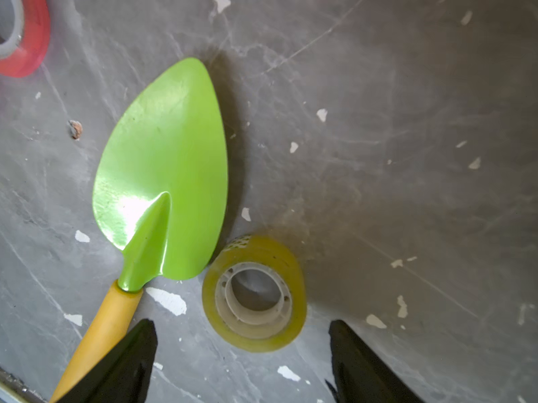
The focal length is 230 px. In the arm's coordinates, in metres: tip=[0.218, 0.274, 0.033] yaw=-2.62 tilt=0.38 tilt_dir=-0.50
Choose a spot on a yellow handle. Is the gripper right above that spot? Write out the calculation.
Yellow handle: at (103, 331)
Spot straight below the gripper: (247, 296)
Error right in the image ≈ -0.075 m
Error up in the image ≈ -0.018 m
Image right, in the arm's axes = (cos(yaw), sin(yaw)) = (cos(-2.62), sin(-2.62)) = (-0.867, -0.498)
Image up, in the arm's axes = (-sin(yaw), cos(yaw)) = (0.498, -0.867)
Move = error right · image right + error up · image up = -0.075 · (-0.867, -0.498) + (-0.018) · (0.498, -0.867) = (0.056, 0.053) m
New position = tip + move = (0.218, 0.274) + (0.056, 0.053) = (0.274, 0.327) m
Length of the move = √(0.056² + 0.053²) = 0.077 m
Lined up (within 0.02 m)? 0.077 ≥ 0.02, so no
